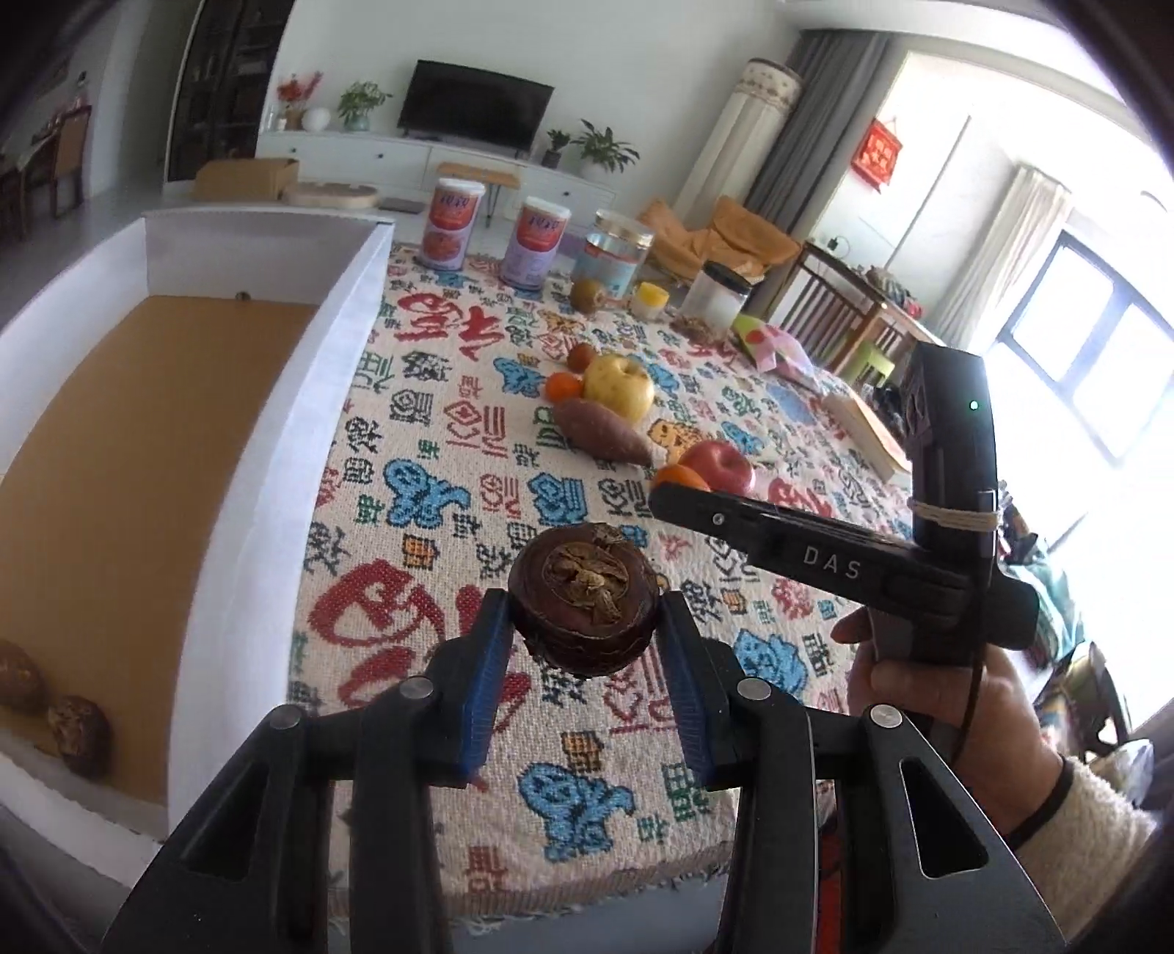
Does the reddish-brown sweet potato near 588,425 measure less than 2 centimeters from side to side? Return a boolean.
False
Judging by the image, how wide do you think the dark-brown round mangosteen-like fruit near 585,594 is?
3.9 centimeters.
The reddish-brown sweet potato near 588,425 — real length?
9.2 centimeters.
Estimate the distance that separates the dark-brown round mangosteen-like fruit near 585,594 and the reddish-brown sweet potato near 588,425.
25.7 centimeters.
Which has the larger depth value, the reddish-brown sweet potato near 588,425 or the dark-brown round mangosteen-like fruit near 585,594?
The reddish-brown sweet potato.
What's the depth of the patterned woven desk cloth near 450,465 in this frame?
31.5 centimeters.
